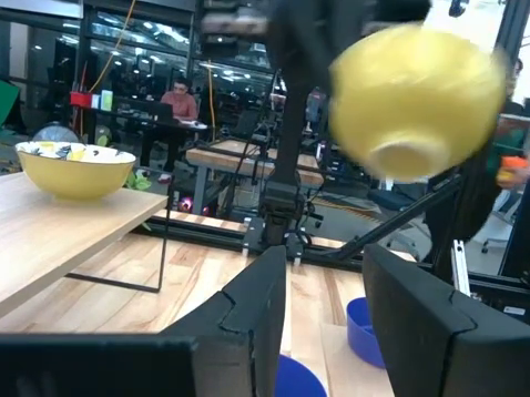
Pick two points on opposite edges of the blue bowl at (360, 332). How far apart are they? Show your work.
True size ≈ 9.2 cm
Edge pixels: (351, 301), (368, 362)
Apparent size = √((368 − 351)² + (362 − 301)²) = 63 px
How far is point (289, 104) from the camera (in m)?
0.648
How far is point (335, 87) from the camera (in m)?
0.247
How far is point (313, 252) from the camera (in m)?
0.786
